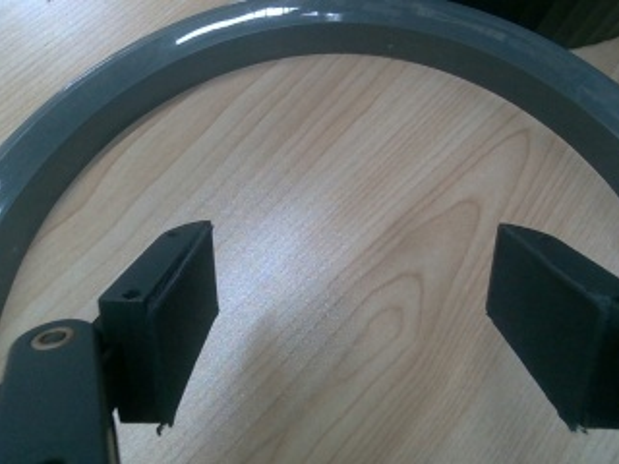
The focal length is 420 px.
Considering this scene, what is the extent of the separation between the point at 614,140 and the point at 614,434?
0.323ft

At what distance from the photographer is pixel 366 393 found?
131 mm

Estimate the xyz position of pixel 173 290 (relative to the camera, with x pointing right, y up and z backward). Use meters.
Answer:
(-0.026, -0.011, -0.080)

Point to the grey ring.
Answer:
(331, 29)

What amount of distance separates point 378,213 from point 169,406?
0.100 m

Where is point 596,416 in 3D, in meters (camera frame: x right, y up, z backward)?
(0.048, -0.031, -0.069)

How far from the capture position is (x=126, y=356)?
0.238 feet

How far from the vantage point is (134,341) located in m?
0.072

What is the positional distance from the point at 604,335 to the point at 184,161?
14.3 cm

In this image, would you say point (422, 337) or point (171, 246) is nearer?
point (171, 246)

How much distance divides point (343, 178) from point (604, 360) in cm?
10.7

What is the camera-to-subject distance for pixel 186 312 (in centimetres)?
8.7

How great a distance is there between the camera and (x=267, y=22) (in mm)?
169

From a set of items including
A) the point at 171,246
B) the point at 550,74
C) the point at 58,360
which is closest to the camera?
the point at 58,360

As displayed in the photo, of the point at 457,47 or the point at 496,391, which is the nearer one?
the point at 496,391

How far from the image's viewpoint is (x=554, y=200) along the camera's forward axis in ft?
0.506

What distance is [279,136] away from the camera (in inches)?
6.55

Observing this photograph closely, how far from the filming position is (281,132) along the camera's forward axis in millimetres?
167
